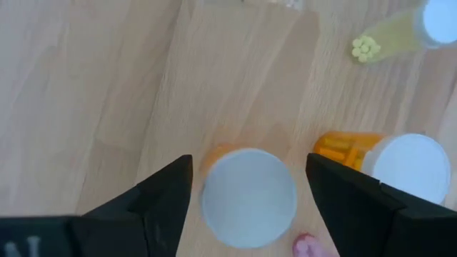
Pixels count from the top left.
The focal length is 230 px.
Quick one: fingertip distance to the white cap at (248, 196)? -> 0.014 m
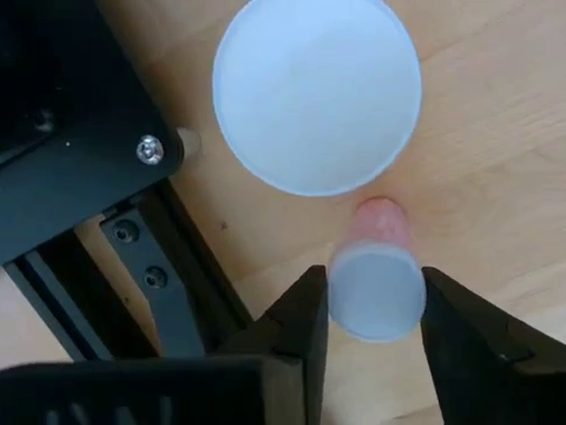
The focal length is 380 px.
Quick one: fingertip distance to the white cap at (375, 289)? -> 0.015 m
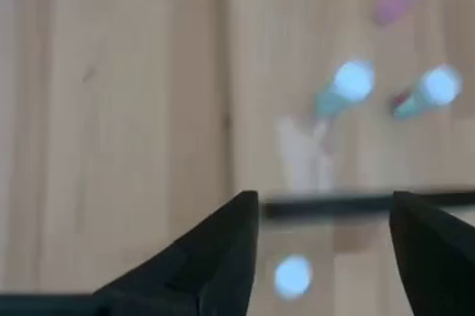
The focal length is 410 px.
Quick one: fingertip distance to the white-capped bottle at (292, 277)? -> 0.198 m
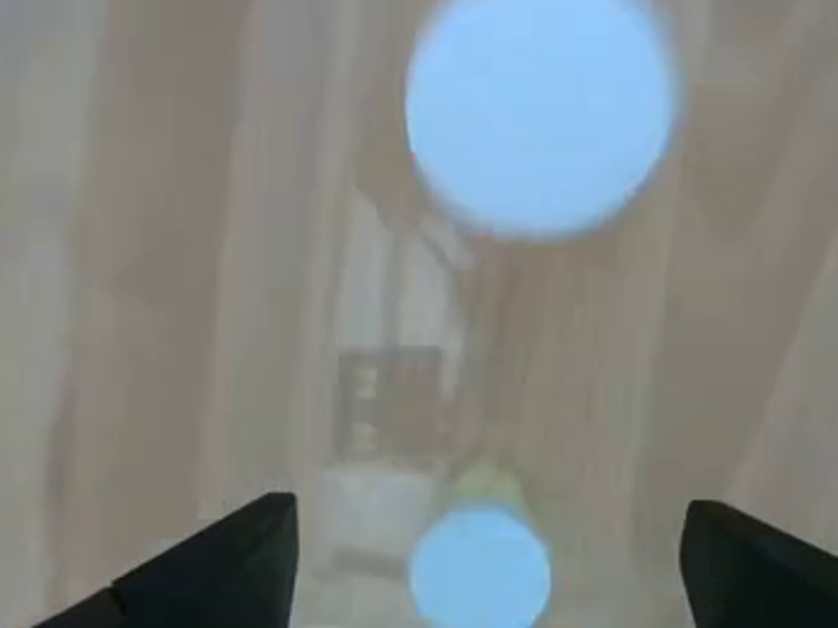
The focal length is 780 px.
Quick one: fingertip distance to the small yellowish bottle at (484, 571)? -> 0.036 m
